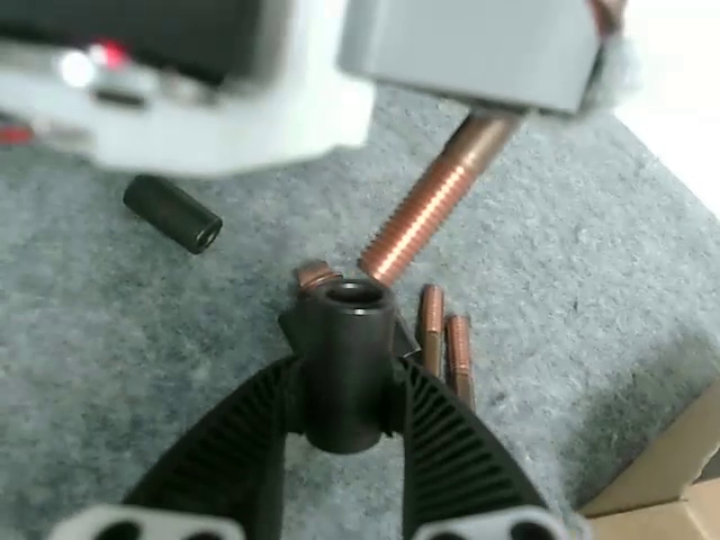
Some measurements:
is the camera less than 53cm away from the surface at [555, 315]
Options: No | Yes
Yes
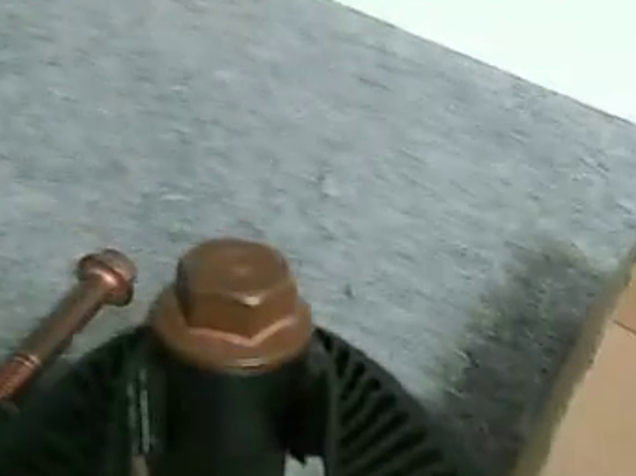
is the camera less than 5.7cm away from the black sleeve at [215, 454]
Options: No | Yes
No
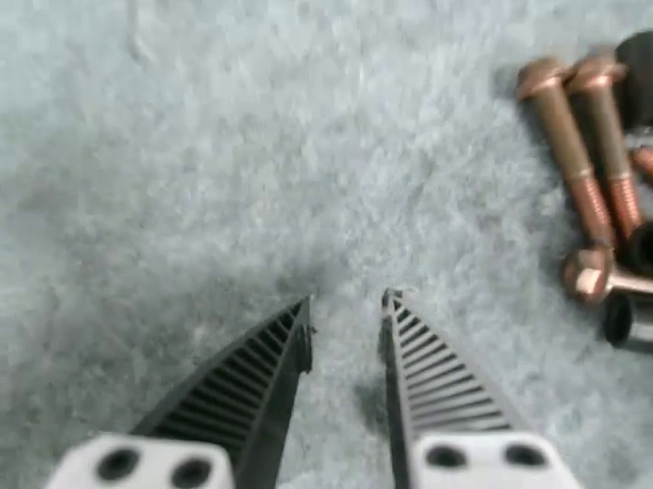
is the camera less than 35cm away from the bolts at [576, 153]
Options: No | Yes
Yes
